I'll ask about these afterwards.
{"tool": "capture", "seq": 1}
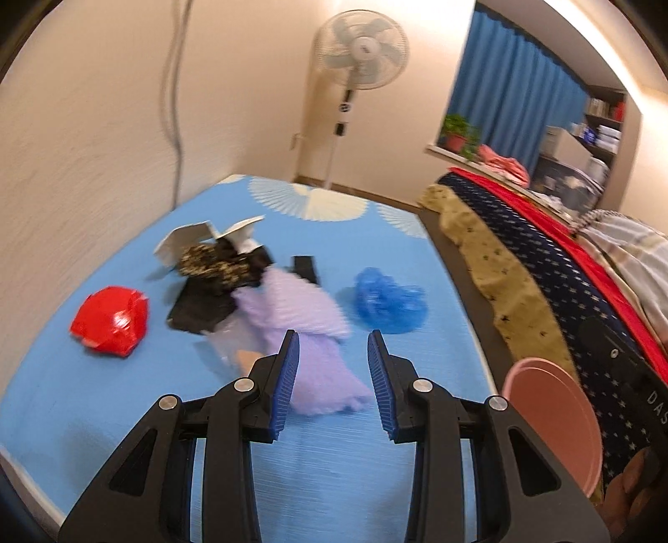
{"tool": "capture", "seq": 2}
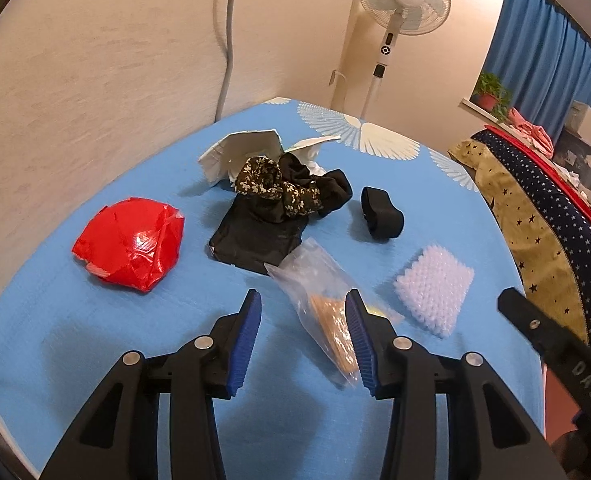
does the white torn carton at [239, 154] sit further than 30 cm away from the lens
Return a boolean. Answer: False
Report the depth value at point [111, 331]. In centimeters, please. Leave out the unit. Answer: 11.6
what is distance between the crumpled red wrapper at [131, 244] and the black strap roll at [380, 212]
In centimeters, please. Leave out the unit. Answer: 19.8
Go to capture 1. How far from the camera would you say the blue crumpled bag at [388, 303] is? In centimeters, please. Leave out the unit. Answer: 26.6
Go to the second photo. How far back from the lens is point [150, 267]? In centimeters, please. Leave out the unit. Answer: 14.1
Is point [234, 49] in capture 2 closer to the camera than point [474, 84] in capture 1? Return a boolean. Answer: True
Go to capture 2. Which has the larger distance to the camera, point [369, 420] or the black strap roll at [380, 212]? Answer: black strap roll at [380, 212]
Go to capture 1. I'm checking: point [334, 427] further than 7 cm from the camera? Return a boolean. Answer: True
